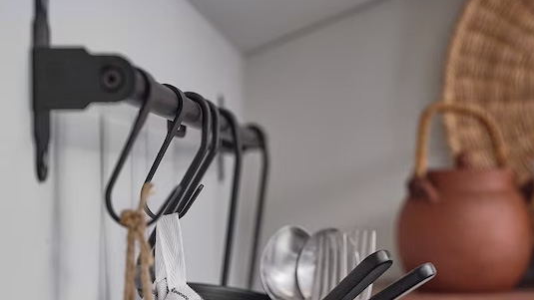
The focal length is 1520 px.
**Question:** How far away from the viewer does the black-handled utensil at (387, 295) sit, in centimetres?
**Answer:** 99.6 centimetres

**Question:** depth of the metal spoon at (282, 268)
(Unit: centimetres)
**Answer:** 110.6 centimetres

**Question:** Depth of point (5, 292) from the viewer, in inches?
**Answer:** 34.9 inches

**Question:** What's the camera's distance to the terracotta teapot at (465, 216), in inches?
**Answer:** 54.0 inches

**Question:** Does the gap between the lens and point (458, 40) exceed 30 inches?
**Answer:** yep

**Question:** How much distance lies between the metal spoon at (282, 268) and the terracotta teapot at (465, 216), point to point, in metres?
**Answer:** 0.314 metres

